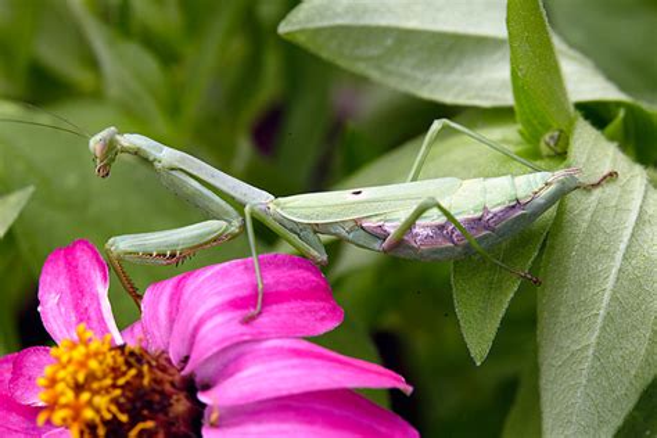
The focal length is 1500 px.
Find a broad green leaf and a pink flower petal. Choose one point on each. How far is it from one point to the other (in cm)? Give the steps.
Broad green leaf: pixel (492, 286), depth ≈ 20.1 cm
Pink flower petal: pixel (286, 373), depth ≈ 18.4 cm
Offset in the image plane ≈ 2.9 cm
Depth offset = 20.1 - 18.4 = 1.7 cm
Straight-line distance = √(offset in the image plane² + depth offset²) = √(2.9² + 1.7²) = 3.4 cm
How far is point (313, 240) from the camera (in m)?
0.222
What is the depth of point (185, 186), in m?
0.225
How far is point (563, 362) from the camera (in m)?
0.191
